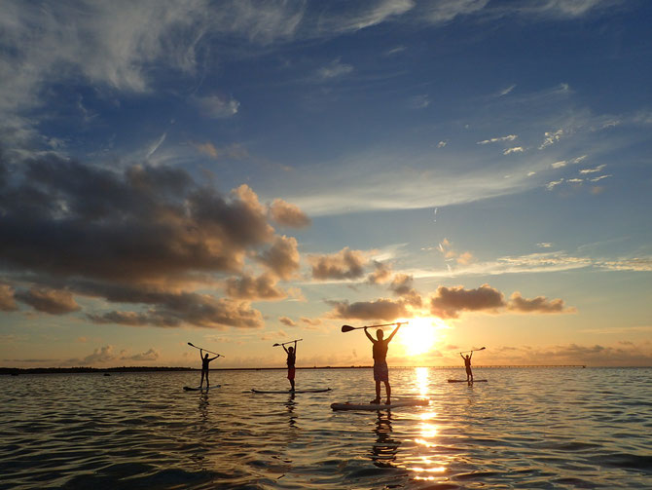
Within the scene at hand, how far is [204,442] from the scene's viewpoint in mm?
12930

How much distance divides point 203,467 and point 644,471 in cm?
949

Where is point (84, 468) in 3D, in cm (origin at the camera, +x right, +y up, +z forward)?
(-559, -516, 1019)

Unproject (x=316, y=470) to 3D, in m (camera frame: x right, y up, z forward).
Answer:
(-0.20, -4.91, 9.61)

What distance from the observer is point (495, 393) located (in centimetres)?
3338

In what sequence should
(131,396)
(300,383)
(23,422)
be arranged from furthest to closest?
1. (300,383)
2. (131,396)
3. (23,422)

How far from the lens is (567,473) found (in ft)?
29.6

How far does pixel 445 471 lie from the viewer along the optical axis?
9.18 meters

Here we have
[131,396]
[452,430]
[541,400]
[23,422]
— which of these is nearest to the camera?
[452,430]

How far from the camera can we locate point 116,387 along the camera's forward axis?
48.3m

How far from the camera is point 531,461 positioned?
1015 cm

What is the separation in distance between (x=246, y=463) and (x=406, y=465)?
12.1 feet

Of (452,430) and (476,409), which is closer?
(452,430)

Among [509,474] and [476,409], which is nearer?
[509,474]

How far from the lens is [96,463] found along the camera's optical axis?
10680 mm

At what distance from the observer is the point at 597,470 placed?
940 centimetres

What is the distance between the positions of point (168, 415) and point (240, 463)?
446 inches

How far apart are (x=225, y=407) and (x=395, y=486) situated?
17.2 metres

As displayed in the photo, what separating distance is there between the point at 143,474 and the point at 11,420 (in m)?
14.2

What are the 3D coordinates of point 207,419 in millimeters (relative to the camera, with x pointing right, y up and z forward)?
(-4925, -7256, 18344)

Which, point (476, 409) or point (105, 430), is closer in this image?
point (105, 430)

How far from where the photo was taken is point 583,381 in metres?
54.5

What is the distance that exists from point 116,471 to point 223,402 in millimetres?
17292
